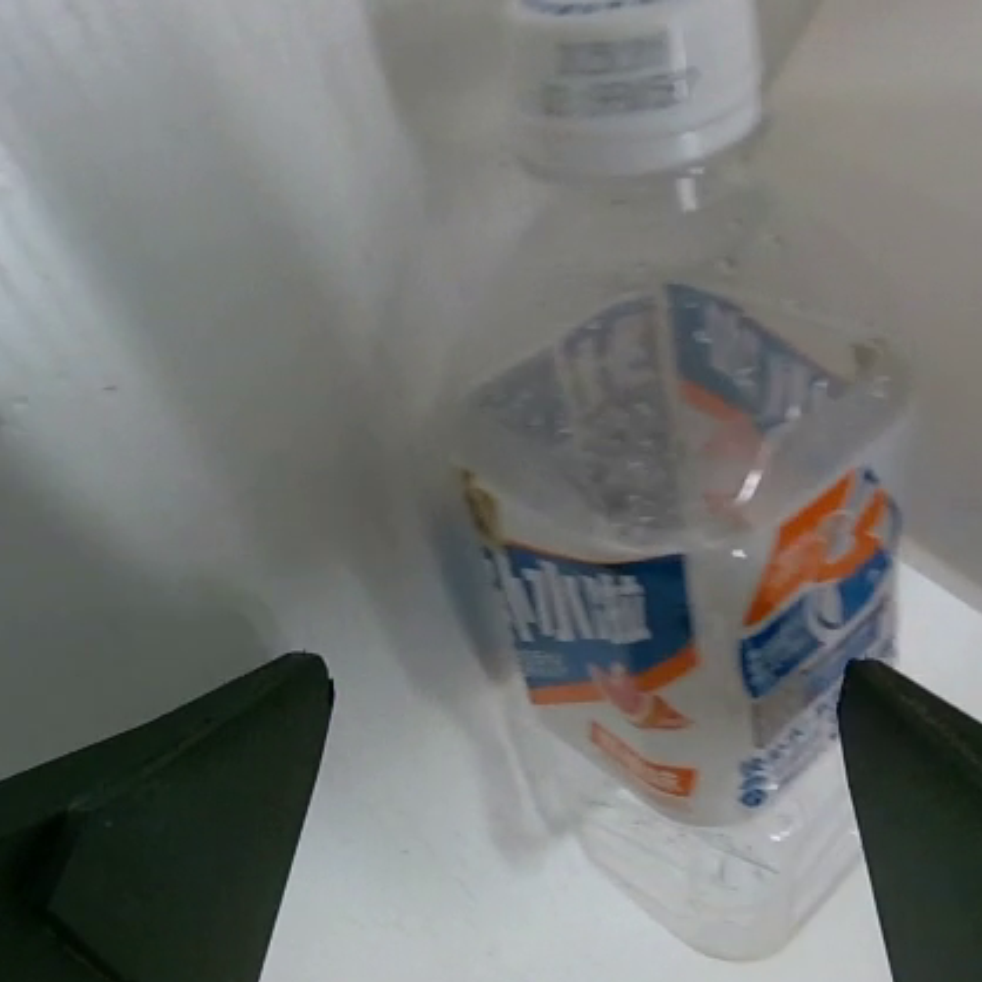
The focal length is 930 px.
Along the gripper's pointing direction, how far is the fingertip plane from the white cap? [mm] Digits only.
26
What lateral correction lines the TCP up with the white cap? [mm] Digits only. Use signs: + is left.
-8
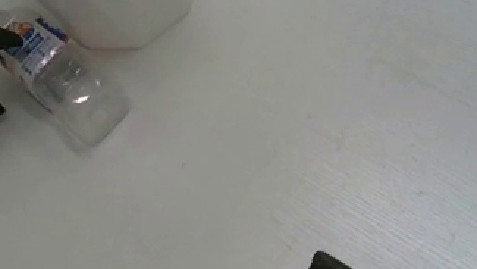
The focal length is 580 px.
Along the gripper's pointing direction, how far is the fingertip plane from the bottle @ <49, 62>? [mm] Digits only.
371
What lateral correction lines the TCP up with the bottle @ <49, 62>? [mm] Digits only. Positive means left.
+103
